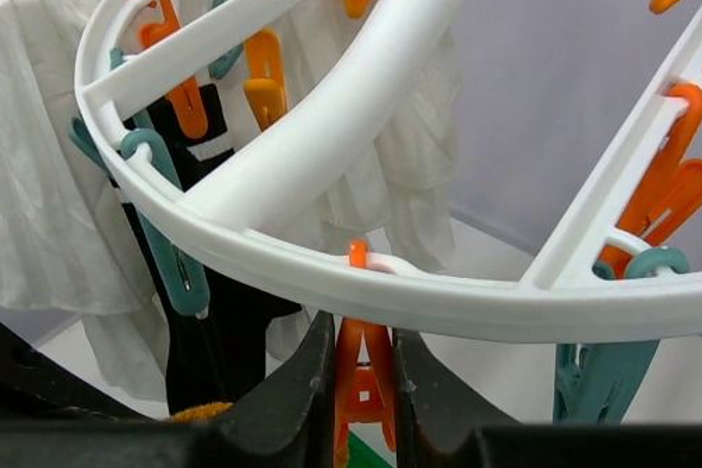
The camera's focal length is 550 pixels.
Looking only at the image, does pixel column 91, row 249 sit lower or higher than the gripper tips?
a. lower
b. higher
b
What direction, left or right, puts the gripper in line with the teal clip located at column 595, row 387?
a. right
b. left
a
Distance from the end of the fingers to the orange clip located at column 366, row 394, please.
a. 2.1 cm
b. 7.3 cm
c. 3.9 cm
a
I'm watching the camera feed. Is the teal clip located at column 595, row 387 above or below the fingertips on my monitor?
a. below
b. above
a
